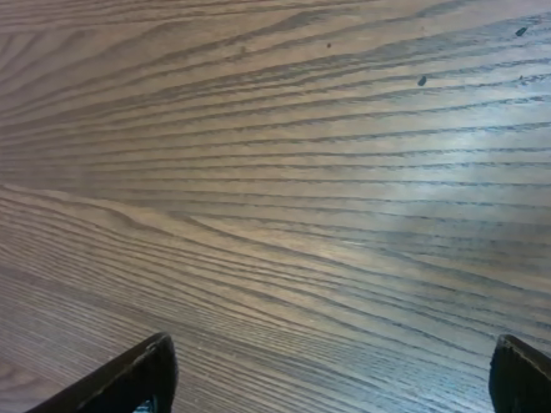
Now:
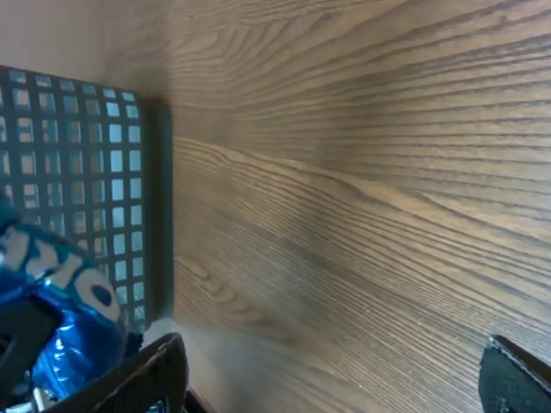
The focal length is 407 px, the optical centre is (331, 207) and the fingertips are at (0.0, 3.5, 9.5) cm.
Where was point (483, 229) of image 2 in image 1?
[245, 245]
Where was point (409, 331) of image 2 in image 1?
[191, 357]
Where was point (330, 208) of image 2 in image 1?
[101, 241]
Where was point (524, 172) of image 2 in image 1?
[273, 189]
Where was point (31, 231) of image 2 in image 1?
out of view
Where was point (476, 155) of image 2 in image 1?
[233, 175]
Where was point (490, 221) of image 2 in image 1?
[250, 237]
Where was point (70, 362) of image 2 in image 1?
out of view
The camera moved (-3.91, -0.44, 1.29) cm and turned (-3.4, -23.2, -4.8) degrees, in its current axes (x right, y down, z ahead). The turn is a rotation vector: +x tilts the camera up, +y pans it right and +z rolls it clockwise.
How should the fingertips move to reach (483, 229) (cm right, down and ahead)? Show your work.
Match in image 1: (245, 245)
Lens distortion: small
Without the rotation = (245, 245) rotated by (3.4, 23.2, 4.8) degrees = (410, 220)
Parallax in x = 410 - 483 = -73 px
Pixels from centre = 410 - 331 = 79 px
Depth = (focal length × move right - pixels from centre × move ahead) / parallax = (407 × (-3.91) - 79 × 1.29) / (-73) = (-1591.37 - 101.91) / (-73) = -1693.28 / (-73) = 23.2 cm
Right of the camera = (x - centre x) × depth / focal length = (483 - 331) × 23.2 / 407 = 8.7 cm
Down from the camera = (y - centre y) × depth / focal length = (229 - 207) × 23.2 / 407 = 1.3 cm
From the fingertips = (right, down, depth) - fingertips = (8.7, 1.3, 23.2) - (0.0, 3.5, 9.5) = (8.7, -2.2, 13.7) cm
Between the fingers? no
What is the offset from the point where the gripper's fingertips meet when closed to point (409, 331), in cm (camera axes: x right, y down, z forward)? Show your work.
Match in image 1: (191, 357)
Lens distortion: small
Without the rotation = (191, 357) rotated by (3.4, 23.2, 4.8) degrees = (352, 318)
Parallax in x = 352 - 409 = -57 px
Pixels from centre = 352 - 331 = 21 px
Depth = (focal length × move right - pixels from centre × move ahead) / parallax = (407 × (-3.91) - 21 × 1.29) / (-57) = (-1591.37 - 27.09) / (-57) = -1618.46 / (-57) = 28.4 cm
Right of the camera = (x - centre x) × depth / focal length = (409 - 331) × 28.4 / 407 = 5.4 cm
Down from the camera = (y - centre y) × depth / focal length = (331 - 207) × 28.4 / 407 = 8.7 cm
From the fingertips = (right, down, depth) - fingertips = (5.4, 8.7, 28.4) - (0.0, 3.5, 9.5) = (5.4, 5.2, 18.9) cm
Between the fingers? no
